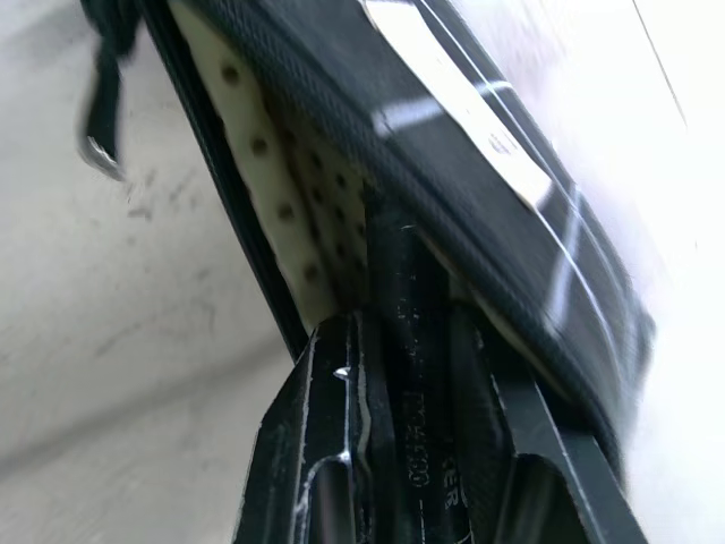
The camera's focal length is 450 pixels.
the point at 36,328 vs the point at 590,306 closest: the point at 590,306
greater camera distance (the point at 354,271, the point at 172,313): the point at 172,313
range to the point at 65,45: 13.9 cm
sensor-to-point at 440,500 distance: 7.2 cm
distance from camera to the point at 465,367: 7.2 cm
